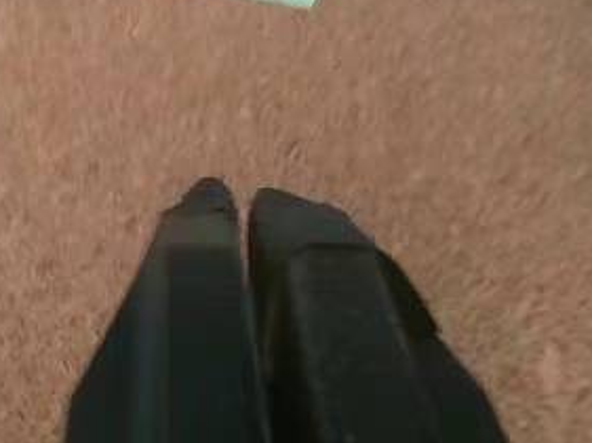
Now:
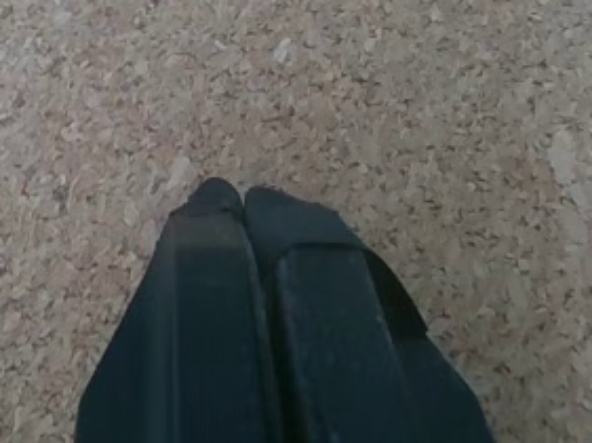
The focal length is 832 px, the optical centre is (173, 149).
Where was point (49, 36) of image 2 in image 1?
[128, 196]
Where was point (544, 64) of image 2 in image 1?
[540, 287]
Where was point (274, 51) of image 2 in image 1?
hidden
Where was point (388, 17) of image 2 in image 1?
[415, 226]
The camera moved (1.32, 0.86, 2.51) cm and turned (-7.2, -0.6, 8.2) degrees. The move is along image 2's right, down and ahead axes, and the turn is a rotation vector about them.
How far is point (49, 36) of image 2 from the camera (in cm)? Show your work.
Same point in image 1: (128, 196)
Lens distortion: small
With the camera's turn undone = (128, 196) rotated by (7.2, 0.6, -8.2) degrees = (136, 97)
Disparity in x = 136 - 49 = 87 px
Pixels from centre = 136 - 173 = -37 px
Depth = (focal length · move right - pixels from centre · move ahead) / disparity = (832 · 1.32 - (-37) · 2.51) / 87 = (1098.24 - (-92.87)) / 87 = 1191.11 / 87 = 13.7 cm
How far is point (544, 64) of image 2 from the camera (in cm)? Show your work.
Same point in image 1: (540, 287)
Lens distortion: small
With the camera's turn undone = (540, 287) rotated by (7.2, 0.6, -8.2) degrees = (556, 128)
Disparity in y = 128 - 64 = 64 px
Pixels from centre = 128 - 149 = -21 px
Depth = (focal length · move down - pixels from centre · move ahead) / disparity = (832 · 0.86 - (-21) · 2.51) / 64 = (715.52 - (-52.71)) / 64 = 768.23 / 64 = 12.0 cm
